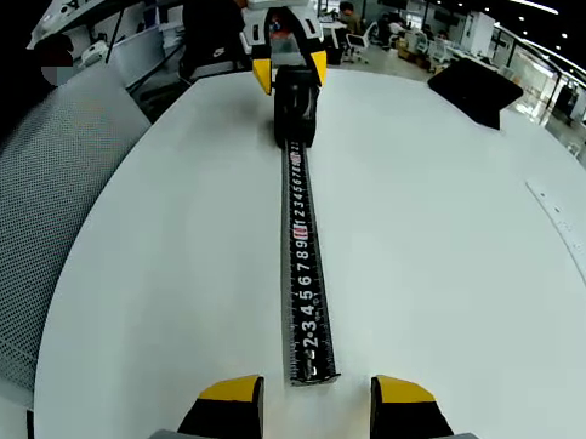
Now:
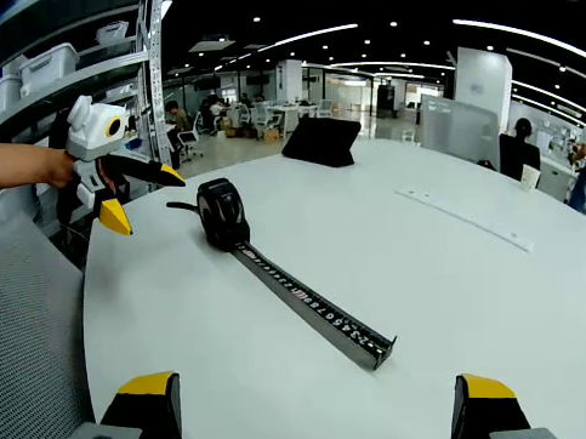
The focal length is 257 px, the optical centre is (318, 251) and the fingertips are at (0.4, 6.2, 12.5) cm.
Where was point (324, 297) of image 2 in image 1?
[321, 253]
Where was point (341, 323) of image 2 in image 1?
[309, 299]
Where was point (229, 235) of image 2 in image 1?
[287, 130]
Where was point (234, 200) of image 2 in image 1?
[302, 92]
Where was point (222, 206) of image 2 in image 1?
[287, 95]
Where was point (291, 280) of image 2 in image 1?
[308, 209]
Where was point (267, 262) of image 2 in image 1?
[305, 176]
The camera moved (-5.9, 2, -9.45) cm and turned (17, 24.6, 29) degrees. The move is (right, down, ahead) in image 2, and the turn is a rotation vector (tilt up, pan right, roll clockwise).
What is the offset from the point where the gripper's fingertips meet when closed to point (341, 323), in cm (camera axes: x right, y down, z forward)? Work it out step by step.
Same point in image 1: (309, 299)
Lens distortion: small
With the camera's turn undone = (309, 299) rotated by (-17, -24.6, -29) degrees = (240, 421)
Shift in x = 240 - 341 = -101 px
Pixels from centre = 240 - 318 = -78 px
Depth = (focal length × move right - pixels from centre × move ahead) / shift = (257 × (-5.9) - (-78) × (-9.45)) / (-101) = (-1516.3 - 737.1) / (-101) = -2253.4 / (-101) = 22.3 cm
Right of the camera ≈ 2.1 cm
Down from the camera ≈ 6.5 cm
From the fingertips = (right, down, depth) - fingertips = (2.1, 6.5, 22.3) - (0.4, 6.2, 12.5) = (1.7, 0.3, 9.8) cm
Is that point where the fingertips would close? no
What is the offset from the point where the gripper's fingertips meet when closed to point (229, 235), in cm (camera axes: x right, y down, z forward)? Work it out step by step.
Same point in image 1: (287, 130)
Lens distortion: small
With the camera's turn undone = (287, 130) rotated by (-17, -24.6, -29) degrees = (127, 260)
Shift in x = 127 - 229 = -102 px
Pixels from centre = 127 - 318 = -191 px
Depth = (focal length × move right - pixels from centre × move ahead) / shift = (257 × (-5.9) - (-191) × (-9.45)) / (-102) = (-1516.3 - 1804.95) / (-102) = -3321.25 / (-102) = 32.6 cm
Right of the camera ≈ -11.7 cm
Down from the camera ≈ -2.0 cm
From the fingertips = (right, down, depth) - fingertips = (-11.7, -2.0, 32.6) - (0.4, 6.2, 12.5) = (-12.1, -8.2, 20.1) cm
Is that point where the fingertips would close? no
